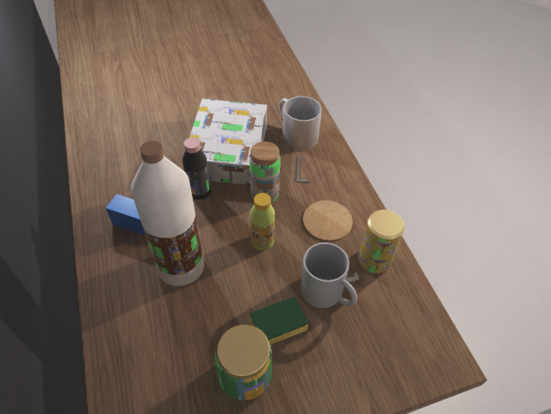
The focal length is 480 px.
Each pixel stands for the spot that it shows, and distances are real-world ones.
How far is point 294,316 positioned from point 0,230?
0.503 m

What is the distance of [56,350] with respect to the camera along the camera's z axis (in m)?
0.931

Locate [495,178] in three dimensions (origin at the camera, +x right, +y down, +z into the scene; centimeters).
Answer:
(102.7, -13.1, 219.0)

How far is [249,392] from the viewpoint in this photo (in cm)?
73.3

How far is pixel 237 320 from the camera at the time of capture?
854 mm

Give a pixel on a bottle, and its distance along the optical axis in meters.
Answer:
(196, 169), 0.954 meters

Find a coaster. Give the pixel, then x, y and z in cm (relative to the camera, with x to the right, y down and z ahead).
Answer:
(327, 221), at (10.9, 3.0, 99.1)

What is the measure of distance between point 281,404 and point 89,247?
47.8 centimetres

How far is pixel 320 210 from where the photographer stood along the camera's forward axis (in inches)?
39.74

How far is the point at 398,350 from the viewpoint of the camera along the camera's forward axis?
2.697ft

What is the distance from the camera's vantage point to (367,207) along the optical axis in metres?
1.021

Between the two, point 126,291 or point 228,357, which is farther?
point 126,291

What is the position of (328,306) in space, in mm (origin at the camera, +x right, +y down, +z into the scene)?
(97, 182, 870)

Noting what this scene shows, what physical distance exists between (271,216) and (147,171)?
0.870 ft

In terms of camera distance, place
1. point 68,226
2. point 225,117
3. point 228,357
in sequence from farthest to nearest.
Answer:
1. point 68,226
2. point 225,117
3. point 228,357

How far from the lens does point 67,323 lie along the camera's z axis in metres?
1.057

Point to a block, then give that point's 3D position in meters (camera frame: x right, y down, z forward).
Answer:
(125, 214), at (-0.288, 0.014, 0.931)

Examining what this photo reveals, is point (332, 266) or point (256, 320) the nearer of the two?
point (256, 320)

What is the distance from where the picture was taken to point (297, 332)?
0.831m

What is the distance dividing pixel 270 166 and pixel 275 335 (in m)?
0.322
